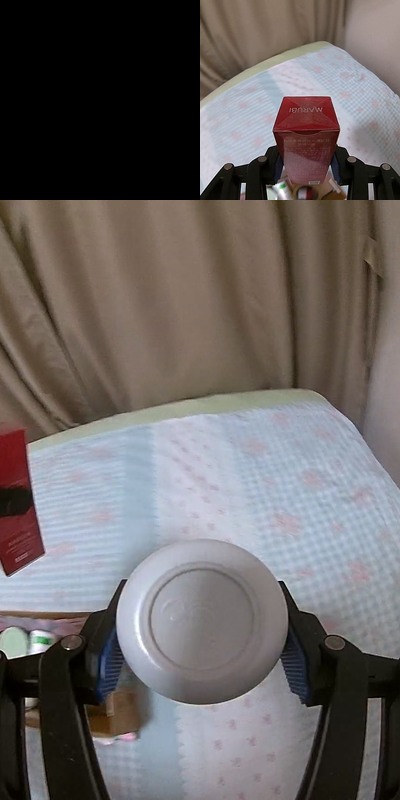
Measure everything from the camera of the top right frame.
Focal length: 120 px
What is the depth value of the tall red carton @ 306,136? In centimetres, please.
Answer: 7
Would a 2 cm slot accommodate the tall red carton @ 306,136 widthwise? (yes/no)
Answer: no
